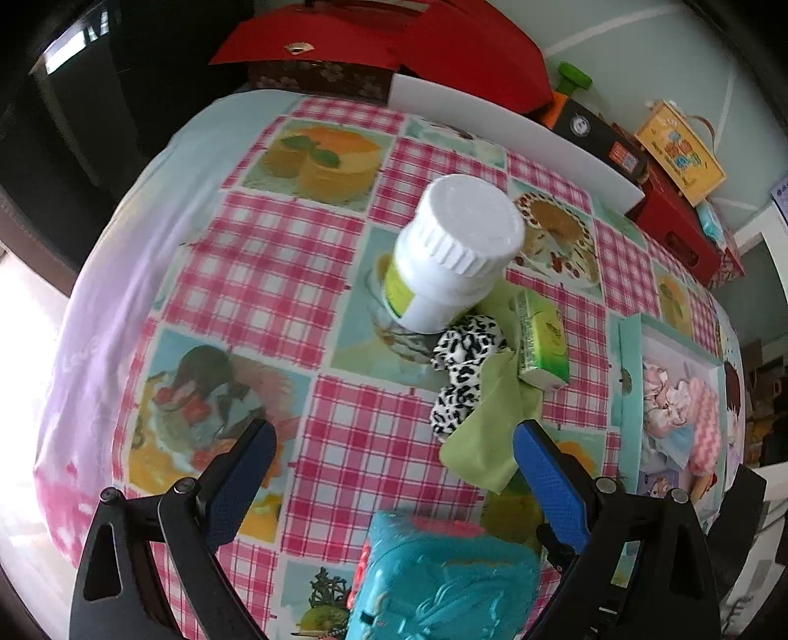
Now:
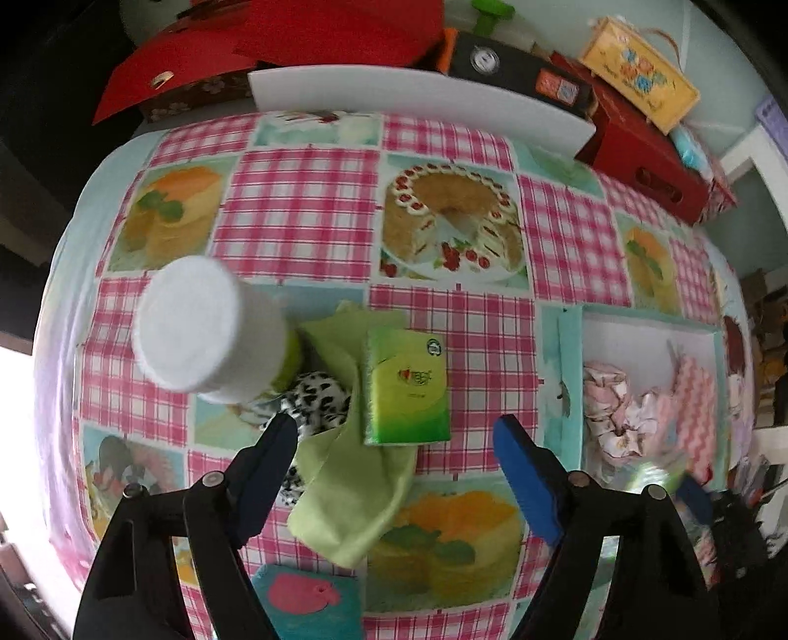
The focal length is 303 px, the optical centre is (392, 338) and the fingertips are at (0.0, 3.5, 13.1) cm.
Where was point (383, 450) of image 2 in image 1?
[521, 389]
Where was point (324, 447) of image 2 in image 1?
[501, 367]
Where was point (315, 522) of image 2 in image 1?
[471, 443]
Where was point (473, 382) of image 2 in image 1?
[570, 354]
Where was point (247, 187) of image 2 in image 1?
[405, 164]
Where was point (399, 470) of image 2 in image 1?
[533, 408]
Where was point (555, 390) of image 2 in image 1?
[618, 374]
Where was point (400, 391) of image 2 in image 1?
[548, 336]
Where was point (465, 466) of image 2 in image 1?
[565, 419]
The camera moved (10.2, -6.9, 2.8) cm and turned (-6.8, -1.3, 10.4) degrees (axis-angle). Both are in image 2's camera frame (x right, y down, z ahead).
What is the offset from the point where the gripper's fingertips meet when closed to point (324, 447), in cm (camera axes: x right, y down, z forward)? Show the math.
Match in image 1: (501, 367)
Lens distortion: small
Without the rotation = (501, 367) rotated by (6.8, 1.3, -10.4) degrees = (509, 310)
Shift in x = 509 - 324 = 185 px
Pixels from centre = 509 - 392 = 117 px
Depth = (focal length * move right - pixels from centre * move ahead) / shift = (303 * 10.2 - 117 * 2.8) / 185 = (3090.6 - 327.6) / 185 = 2763 / 185 = 14.9 cm
Right of the camera ≈ -3.6 cm
Down from the camera ≈ 5.7 cm
Offset = (right, down, depth) - fingertips = (-3.6, 5.7, 14.9) - (0.0, 3.5, 13.1) = (-3.6, 2.2, 1.8) cm
Between the fingers? no
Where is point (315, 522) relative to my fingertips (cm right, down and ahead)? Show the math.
Match in image 1: (471, 443)
Lens distortion: too large to triangulate
Depth ≈ 14.2 cm
Right of the camera ≈ -4.3 cm
Down from the camera ≈ 10.2 cm
Offset = (right, down, depth) - fingertips = (-4.3, 10.2, 14.2) - (0.0, 3.5, 13.1) = (-4.3, 6.7, 1.1) cm
Between the fingers? no
